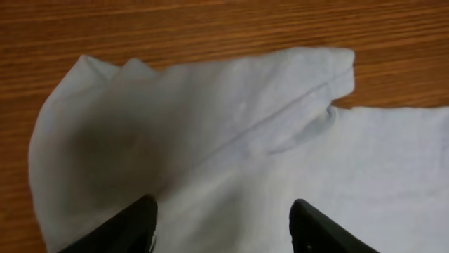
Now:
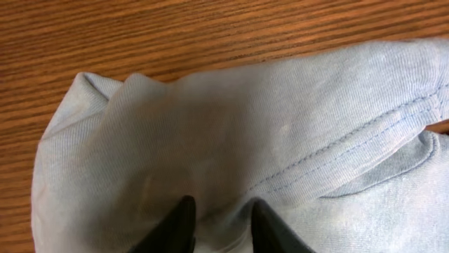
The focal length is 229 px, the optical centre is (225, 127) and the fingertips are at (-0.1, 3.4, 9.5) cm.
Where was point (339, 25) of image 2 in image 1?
[278, 36]
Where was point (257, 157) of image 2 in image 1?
[224, 123]
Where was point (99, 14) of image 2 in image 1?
[99, 10]
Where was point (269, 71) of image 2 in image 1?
[232, 62]
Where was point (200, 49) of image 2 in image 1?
[181, 45]
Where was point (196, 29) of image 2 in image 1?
[179, 30]
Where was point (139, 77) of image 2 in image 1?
[136, 62]
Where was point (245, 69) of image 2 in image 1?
[215, 60]
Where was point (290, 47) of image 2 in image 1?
[246, 48]
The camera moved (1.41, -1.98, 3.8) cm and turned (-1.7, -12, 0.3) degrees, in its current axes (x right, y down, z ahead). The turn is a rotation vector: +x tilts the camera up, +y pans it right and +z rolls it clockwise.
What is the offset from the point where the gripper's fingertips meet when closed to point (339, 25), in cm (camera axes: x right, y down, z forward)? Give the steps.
Match in image 1: (278, 36)
Lens distortion: small
Corrected for the turn = (278, 36) rotated by (1.7, 12, -0.3) degrees = (332, 20)
Shift in x = 332 - 339 = -7 px, too small to triangulate
Estimated depth ≈ 10.5 cm
Right of the camera = (x - centre x) * depth / focal length = (339 - 225) * 10.5 / 229 = 5.2 cm
Down from the camera = (y - centre y) * depth / focal length = (25 - 127) * 10.5 / 229 = -4.7 cm
Offset = (right, down, depth) - fingertips = (5.2, -4.7, 10.5) - (-0.1, 3.4, 9.5) = (5.3, -8.1, 1.0) cm
Would closing now pinch that exact spot? no
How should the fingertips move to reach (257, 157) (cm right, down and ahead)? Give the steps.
Match in image 1: (224, 123)
Lens distortion: small
Corrected for the turn = (224, 123) rotated by (1.7, 12, -0.3) degrees = (273, 116)
Shift in y = 116 - 157 = -41 px
Pixels from centre = 116 - 127 = -11 px
Depth = (focal length * move down - pixels from centre * move ahead) / shift = (229 * (-1.98) - (-11) * 3.8) / (-41) = (-453.42 - (-41.8)) / (-41) = -411.62 / (-41) = 10.0 cm
Right of the camera = (x - centre x) * depth / focal length = (257 - 225) * 10.0 / 229 = 1.4 cm
Down from the camera = (y - centre y) * depth / focal length = (157 - 127) * 10.0 / 229 = 1.3 cm
Offset = (right, down, depth) - fingertips = (1.4, 1.3, 10.0) - (-0.1, 3.4, 9.5) = (1.5, -2.1, 0.5) cm
Would closing now pinch that exact spot? maybe
